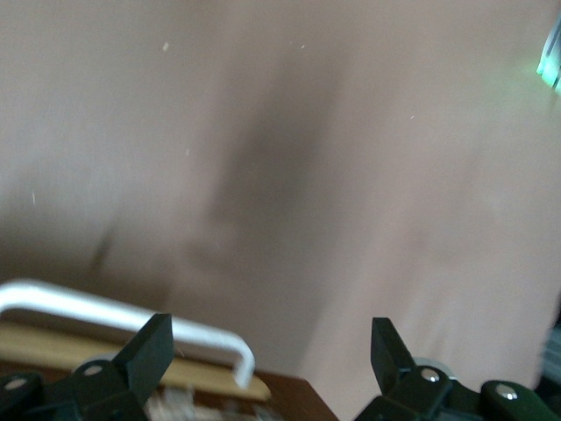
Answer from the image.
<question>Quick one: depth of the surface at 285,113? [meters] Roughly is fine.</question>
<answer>Estimated at 0.38m.</answer>
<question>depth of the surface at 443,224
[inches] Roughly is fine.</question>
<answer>Roughly 19in from the viewpoint.</answer>
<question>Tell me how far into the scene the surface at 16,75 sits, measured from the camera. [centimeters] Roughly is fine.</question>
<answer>29cm from the camera.</answer>
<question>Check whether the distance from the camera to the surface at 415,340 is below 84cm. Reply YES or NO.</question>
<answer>YES</answer>
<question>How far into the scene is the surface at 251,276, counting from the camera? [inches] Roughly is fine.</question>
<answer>15in.</answer>
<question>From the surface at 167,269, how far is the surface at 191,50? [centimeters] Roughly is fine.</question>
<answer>Estimated: 23cm.</answer>
